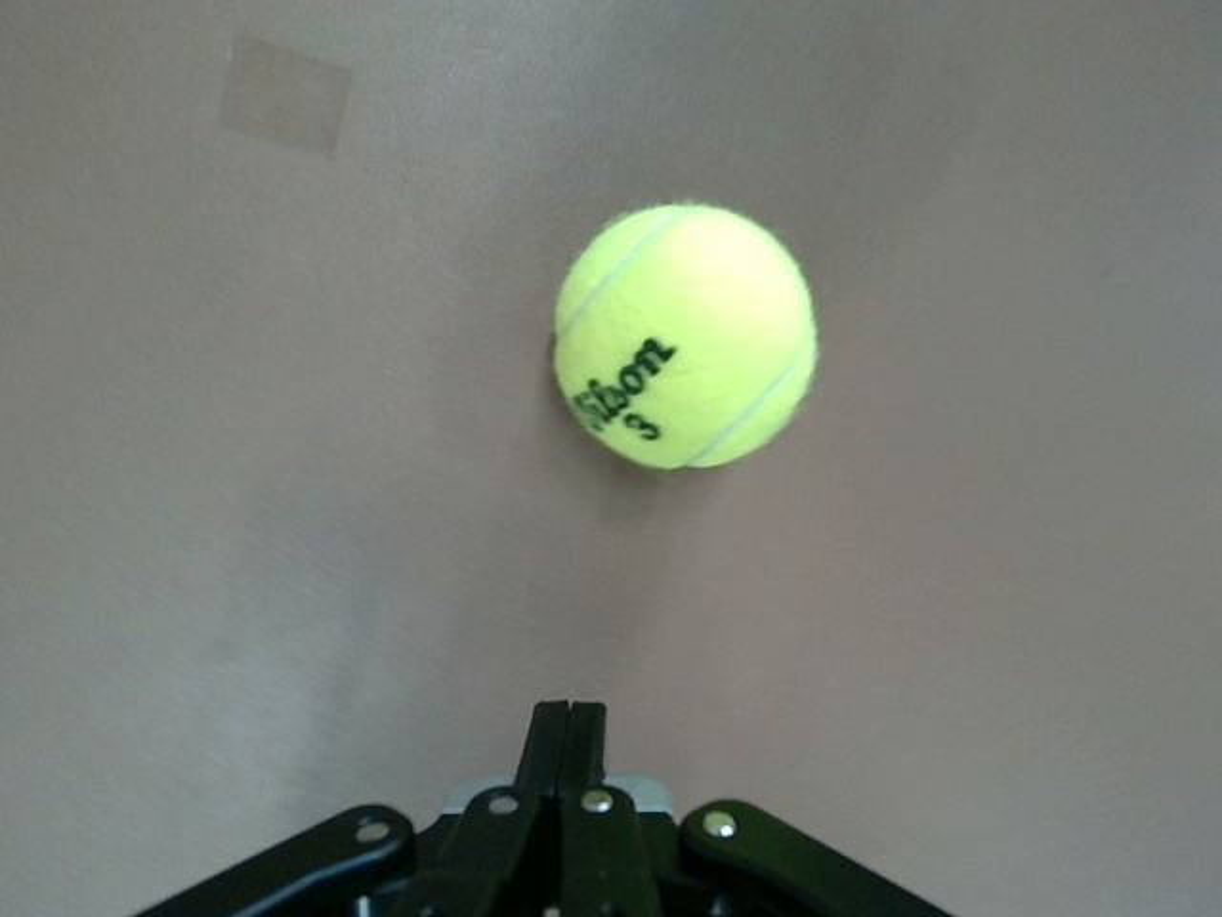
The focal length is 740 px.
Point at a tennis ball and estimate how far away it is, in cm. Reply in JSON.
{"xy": [684, 314], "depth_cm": 16.5}
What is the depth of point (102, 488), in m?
0.209
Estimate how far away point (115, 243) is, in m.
0.197
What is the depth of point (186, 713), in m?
0.227
